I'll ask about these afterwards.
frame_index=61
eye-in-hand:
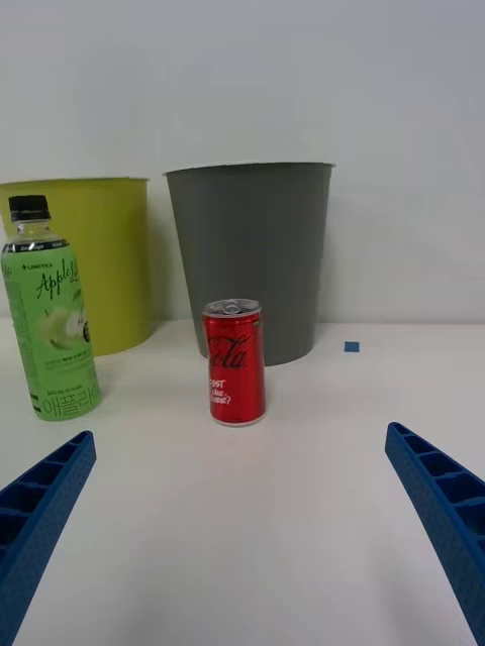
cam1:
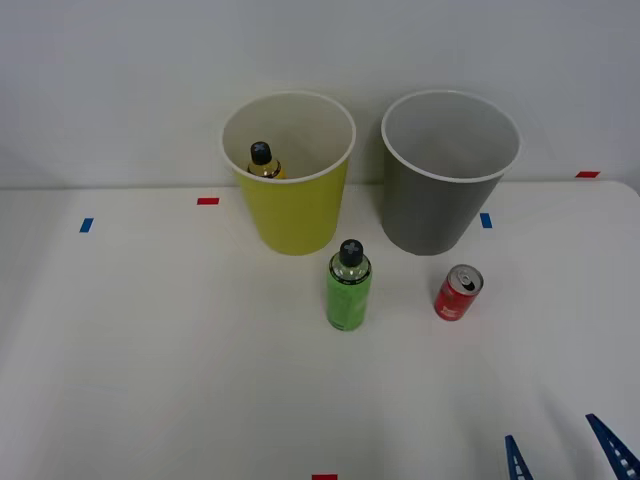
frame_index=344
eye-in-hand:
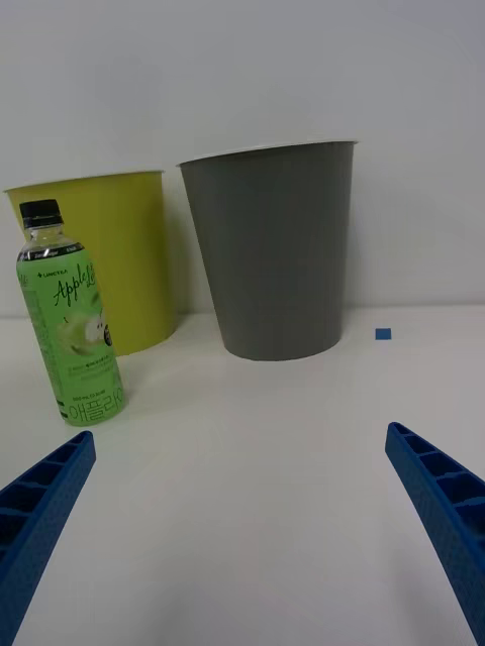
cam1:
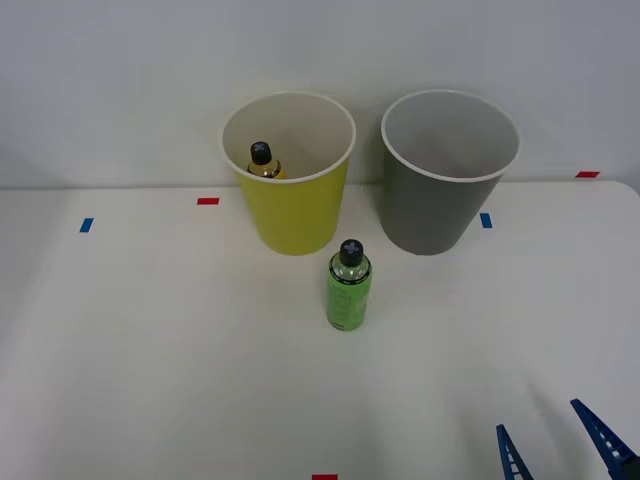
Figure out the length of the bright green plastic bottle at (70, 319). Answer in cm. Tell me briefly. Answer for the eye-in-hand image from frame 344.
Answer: 20.5 centimeters.
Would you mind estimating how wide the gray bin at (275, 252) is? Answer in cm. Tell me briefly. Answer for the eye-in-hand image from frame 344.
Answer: Maybe 16.6 centimeters.
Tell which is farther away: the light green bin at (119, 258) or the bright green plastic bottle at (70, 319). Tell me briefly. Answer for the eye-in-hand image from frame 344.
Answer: The light green bin is the farther one.
